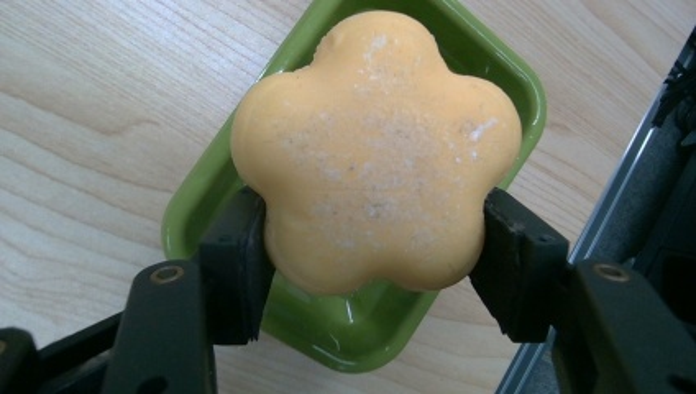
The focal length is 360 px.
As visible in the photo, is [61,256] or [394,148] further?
[61,256]

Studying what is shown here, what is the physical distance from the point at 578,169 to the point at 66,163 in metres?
0.228

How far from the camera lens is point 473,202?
0.261ft

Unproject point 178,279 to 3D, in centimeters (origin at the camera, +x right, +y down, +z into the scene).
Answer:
(-3.1, 1.5, 6.5)

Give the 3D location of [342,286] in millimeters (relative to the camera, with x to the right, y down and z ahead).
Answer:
(-1, 20, 79)

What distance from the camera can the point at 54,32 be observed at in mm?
132

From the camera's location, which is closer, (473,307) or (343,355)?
(343,355)

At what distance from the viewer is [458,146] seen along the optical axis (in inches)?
2.97

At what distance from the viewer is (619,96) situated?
7.17 inches

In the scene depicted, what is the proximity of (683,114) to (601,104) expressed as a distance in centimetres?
123.6

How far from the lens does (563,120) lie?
176 mm

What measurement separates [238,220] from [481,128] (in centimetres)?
5.5

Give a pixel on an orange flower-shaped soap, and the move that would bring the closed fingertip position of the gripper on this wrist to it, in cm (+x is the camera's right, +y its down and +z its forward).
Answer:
[375, 156], offset (-0.3, -1.5, -3.9)

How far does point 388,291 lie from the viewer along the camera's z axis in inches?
5.72

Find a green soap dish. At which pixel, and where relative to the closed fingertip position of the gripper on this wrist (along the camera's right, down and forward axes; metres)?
(460, 50), offset (0.034, -0.062, 0.021)

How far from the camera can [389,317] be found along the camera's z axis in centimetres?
13.5

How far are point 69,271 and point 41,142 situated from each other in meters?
0.050

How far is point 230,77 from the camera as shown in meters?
0.143

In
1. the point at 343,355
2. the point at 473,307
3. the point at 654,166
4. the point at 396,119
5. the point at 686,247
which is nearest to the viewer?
the point at 396,119
